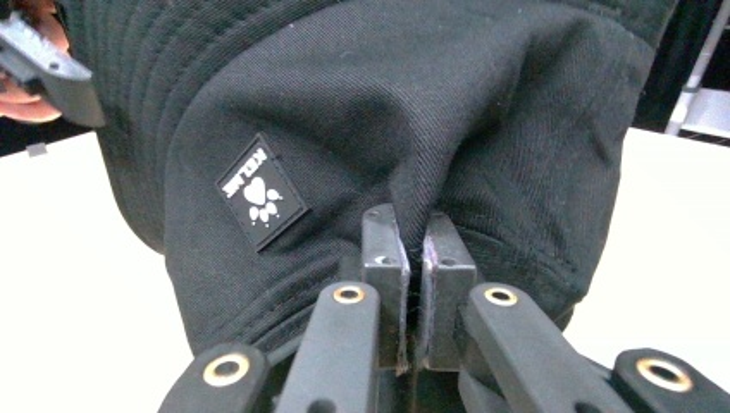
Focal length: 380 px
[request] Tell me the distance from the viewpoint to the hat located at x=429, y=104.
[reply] 0.093 metres.
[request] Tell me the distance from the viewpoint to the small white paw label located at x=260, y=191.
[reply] 0.111 metres.
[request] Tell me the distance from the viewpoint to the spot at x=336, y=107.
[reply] 0.099 metres.
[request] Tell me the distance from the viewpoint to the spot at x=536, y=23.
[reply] 0.113 metres.
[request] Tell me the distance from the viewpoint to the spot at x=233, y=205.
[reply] 0.120 metres.
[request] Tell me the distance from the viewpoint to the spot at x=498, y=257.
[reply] 0.100 metres.
